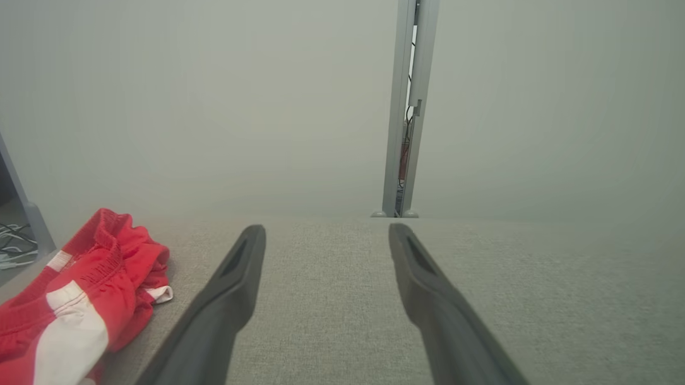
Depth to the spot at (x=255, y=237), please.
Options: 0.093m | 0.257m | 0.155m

0.093m

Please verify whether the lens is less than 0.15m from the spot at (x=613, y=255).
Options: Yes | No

No

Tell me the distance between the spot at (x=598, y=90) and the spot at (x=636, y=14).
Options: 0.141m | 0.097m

0.141m

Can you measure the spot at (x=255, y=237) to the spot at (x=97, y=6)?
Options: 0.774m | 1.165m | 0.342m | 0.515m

0.774m

